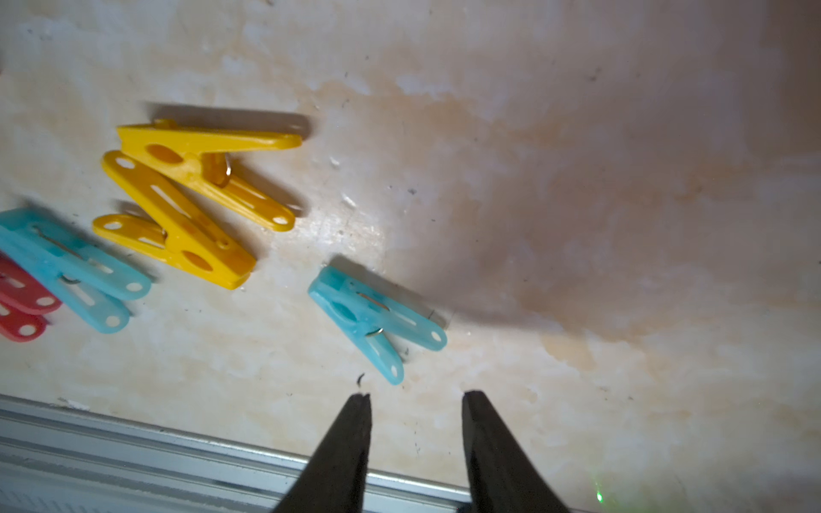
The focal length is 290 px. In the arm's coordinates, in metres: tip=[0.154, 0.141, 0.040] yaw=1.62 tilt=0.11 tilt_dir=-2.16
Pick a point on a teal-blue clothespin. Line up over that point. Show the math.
Teal-blue clothespin: pixel (369, 320)
Going straight down, the gripper lands at: (419, 343)
Gap right in the image ~ -0.018 m
Gap up in the image ~ 0.020 m
Image right, in the arm's axes = (cos(yaw), sin(yaw)) = (cos(1.62), sin(1.62)) = (-0.049, 0.999)
Image up, in the arm's axes = (-sin(yaw), cos(yaw)) = (-0.999, -0.049)
Move = gap right * image right + gap up * image up = -0.018 * (-0.049, 0.999) + 0.020 * (-0.999, -0.049) = (-0.019, -0.019) m
Target = tip + move = (0.154, 0.141) + (-0.019, -0.019) = (0.135, 0.122) m
Distance to move = sqrt((-0.019)**2 + (-0.019)**2) = 0.027 m
Lined up already (within 0.02 m)? 0.027 >= 0.02, so no
